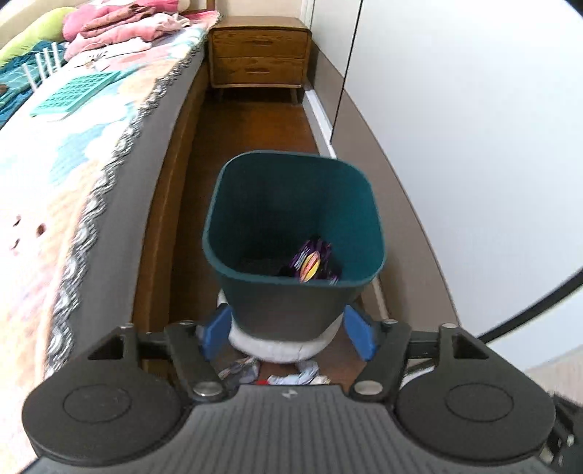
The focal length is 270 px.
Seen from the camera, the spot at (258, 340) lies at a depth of 501 millimeters.
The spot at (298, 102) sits 1343 millimeters from the camera.
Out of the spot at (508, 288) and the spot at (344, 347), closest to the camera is the spot at (508, 288).
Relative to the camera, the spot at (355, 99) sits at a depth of 745 millimeters.
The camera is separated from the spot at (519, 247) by 261 millimeters.
